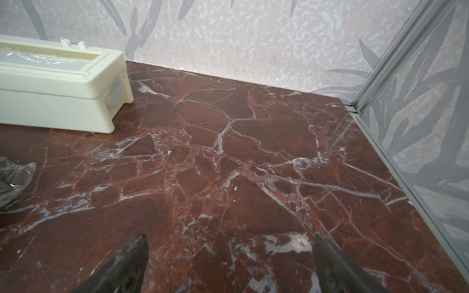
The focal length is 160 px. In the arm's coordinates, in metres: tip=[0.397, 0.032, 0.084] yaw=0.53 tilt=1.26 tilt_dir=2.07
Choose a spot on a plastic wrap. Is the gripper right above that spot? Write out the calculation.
Plastic wrap: at (51, 61)
Going straight down, the gripper lands at: (219, 272)
Offset right in the picture ≈ -0.223 m
Offset up in the picture ≈ 0.177 m
Picture right, in the arm's axes = (cos(yaw), sin(yaw)) = (cos(0.53), sin(0.53)) = (0.863, 0.506)
Picture up, in the arm's axes = (-sin(yaw), cos(yaw)) = (-0.506, 0.863)
Move = offset right · picture right + offset up · picture up = -0.223 · (0.863, 0.506) + 0.177 · (-0.506, 0.863) = (-0.282, 0.040) m
Goal = tip + move = (0.397, 0.032) + (-0.282, 0.040) = (0.115, 0.072) m
Distance to move = √((-0.282)² + 0.040²) = 0.285 m
Lined up (within 0.02 m)? 0.285 ≥ 0.02, so no
